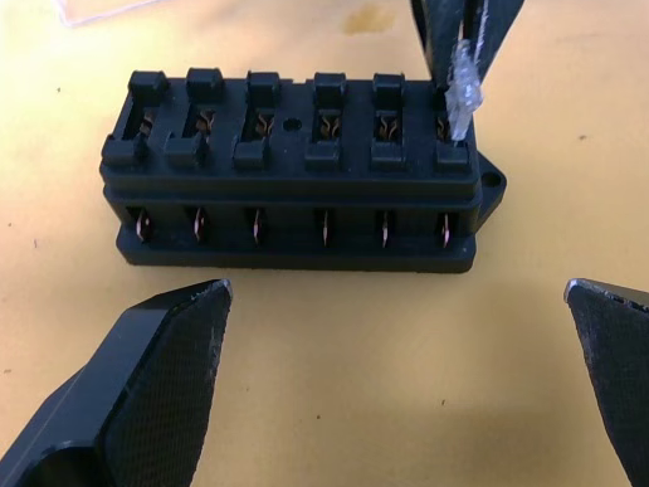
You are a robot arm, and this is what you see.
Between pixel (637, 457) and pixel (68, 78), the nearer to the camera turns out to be pixel (637, 457).
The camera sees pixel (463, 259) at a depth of 11.9 cm.
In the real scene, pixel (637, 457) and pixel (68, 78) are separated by 19.2 cm, point to point.
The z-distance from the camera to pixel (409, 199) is 11.4 cm.
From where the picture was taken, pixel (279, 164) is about 11.6 cm away.
